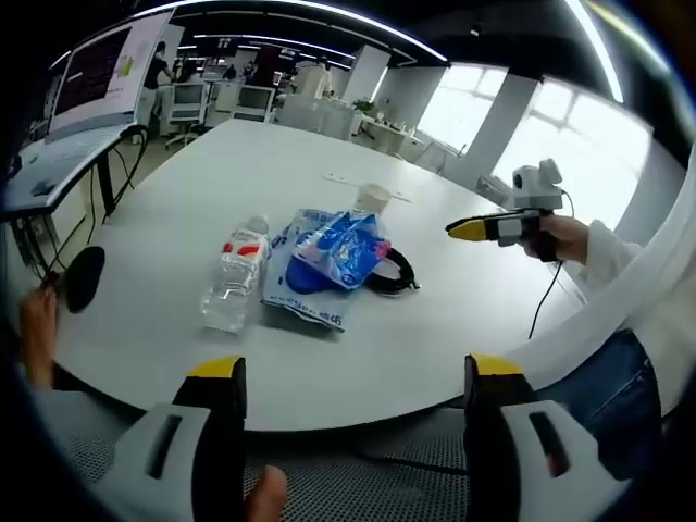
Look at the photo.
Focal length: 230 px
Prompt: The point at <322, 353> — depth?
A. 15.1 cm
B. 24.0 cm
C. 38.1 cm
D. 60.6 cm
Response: B. 24.0 cm

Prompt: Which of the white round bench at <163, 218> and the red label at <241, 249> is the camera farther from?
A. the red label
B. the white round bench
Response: B. the white round bench

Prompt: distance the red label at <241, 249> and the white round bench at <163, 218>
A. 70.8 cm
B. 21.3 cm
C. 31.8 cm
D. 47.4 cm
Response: B. 21.3 cm

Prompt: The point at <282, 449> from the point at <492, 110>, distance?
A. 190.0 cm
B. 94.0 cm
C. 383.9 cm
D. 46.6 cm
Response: C. 383.9 cm

